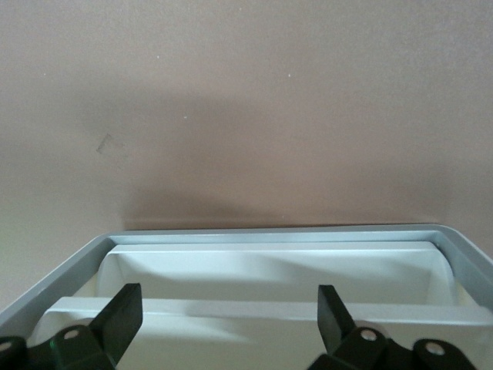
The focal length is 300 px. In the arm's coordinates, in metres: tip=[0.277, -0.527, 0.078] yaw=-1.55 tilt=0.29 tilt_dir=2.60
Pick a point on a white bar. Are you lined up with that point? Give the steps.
White bar: pixel (254, 309)
Where the gripper would land: (250, 237)
Gap right in the image ≈ 0.013 m
Gap up in the image ≈ -0.004 m
Image right, in the arm's axes = (cos(yaw), sin(yaw)) = (cos(-1.55), sin(-1.55)) = (0.021, -1.000)
Image up, in the arm's axes = (-sin(yaw), cos(yaw)) = (1.000, 0.021)
Move = gap right * image right + gap up * image up = 0.013 * (0.021, -1.000) + (-0.004) * (1.000, 0.021) = (-0.004, -0.013) m
Target = tip + move = (0.277, -0.527) + (-0.004, -0.013) = (0.273, -0.540) m
Length of the move = sqrt((-0.004)^2 + (-0.013)^2) = 0.014 m
Lined up (within 0.02 m)? 0.014 < 0.02, so yes
